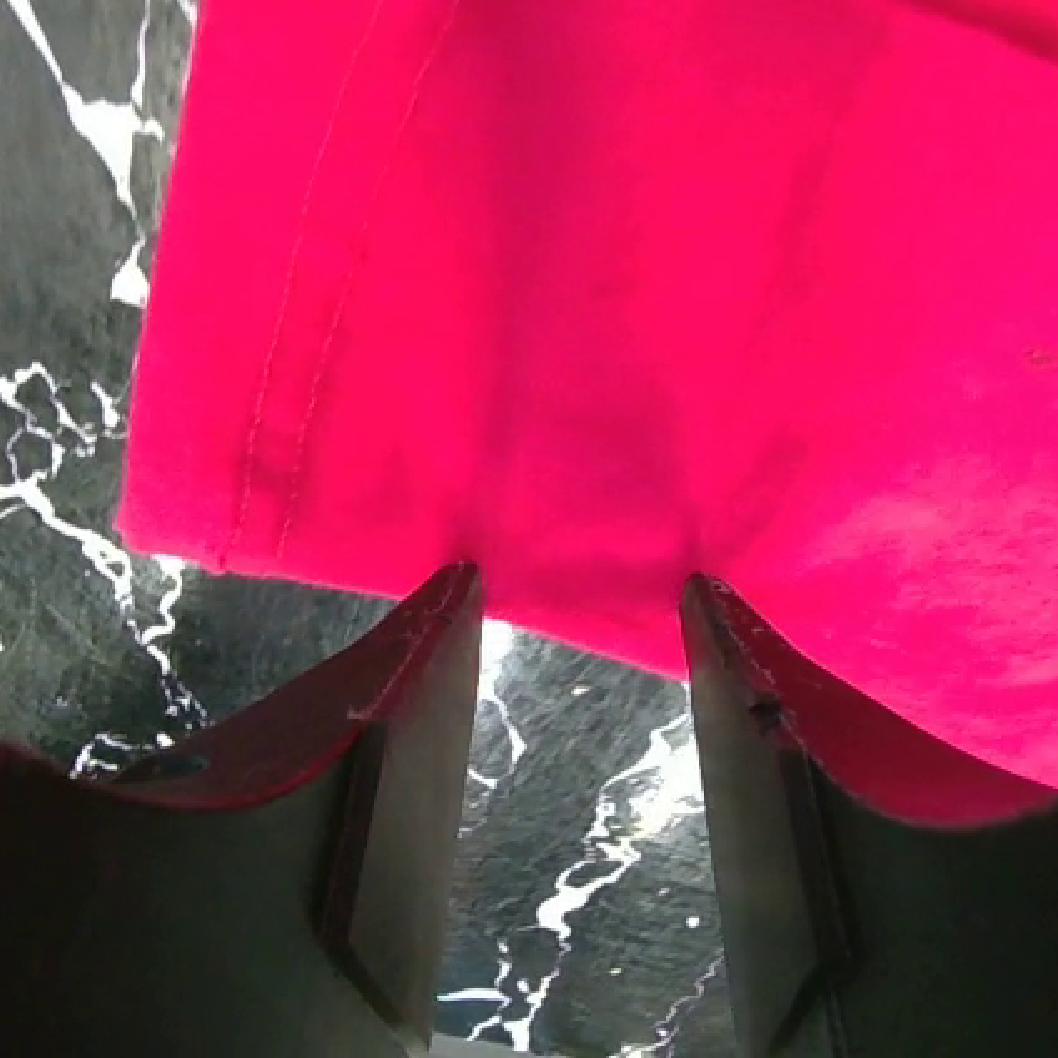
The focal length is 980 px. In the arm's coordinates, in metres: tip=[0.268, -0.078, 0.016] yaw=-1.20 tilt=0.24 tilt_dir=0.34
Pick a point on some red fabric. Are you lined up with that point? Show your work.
Red fabric: pixel (877, 245)
Going straight down, the gripper lands at: (582, 571)
Gap right in the image: about 0.036 m
Gap up in the image: about 0.055 m
Image right, in the arm's axes = (cos(yaw), sin(yaw)) = (cos(-1.20), sin(-1.20)) = (0.362, -0.932)
Image up, in the arm's axes = (-sin(yaw), cos(yaw)) = (0.932, 0.362)
Move = gap right * image right + gap up * image up = 0.036 * (0.362, -0.932) + 0.055 * (0.932, 0.362) = (0.064, -0.014) m
New position = tip + move = (0.268, -0.078) + (0.064, -0.014) = (0.332, -0.092) m
Length of the move = sqrt(0.064^2 + (-0.014)^2) = 0.066 m
Lined up (within 0.02 m)? 0.066 >= 0.02, so no
